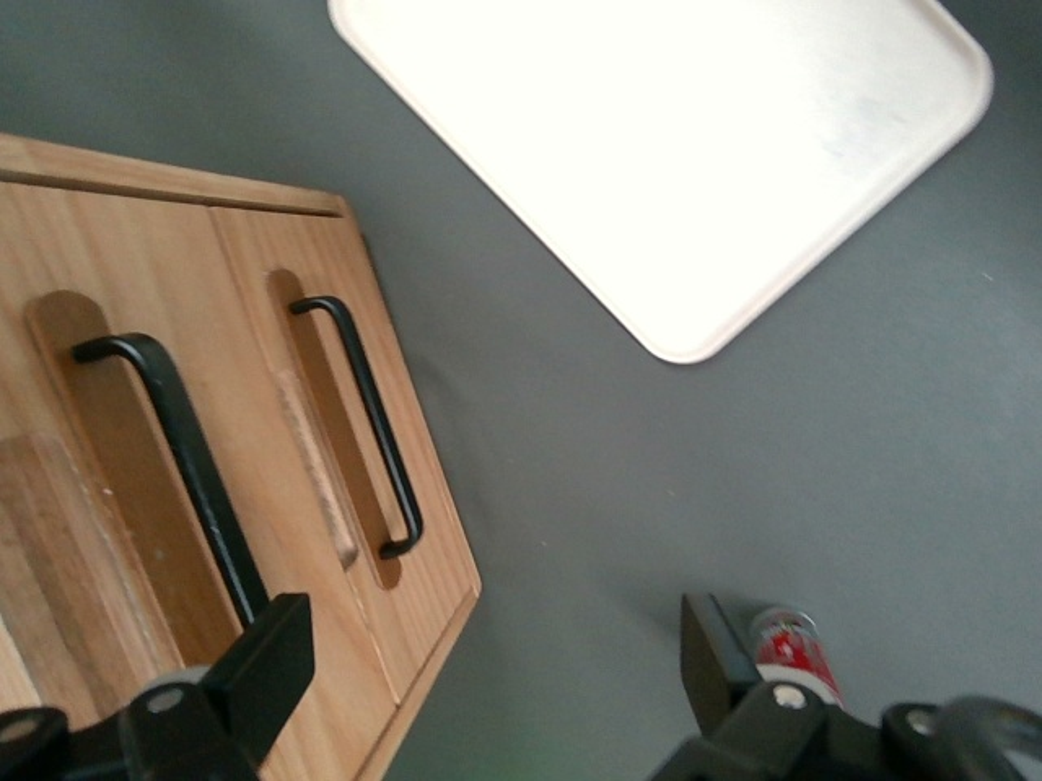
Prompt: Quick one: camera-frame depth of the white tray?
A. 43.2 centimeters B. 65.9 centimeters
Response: A

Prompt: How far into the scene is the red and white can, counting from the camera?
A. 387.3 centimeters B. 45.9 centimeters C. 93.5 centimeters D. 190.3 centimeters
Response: B

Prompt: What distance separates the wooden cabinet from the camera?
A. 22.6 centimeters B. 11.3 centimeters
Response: A

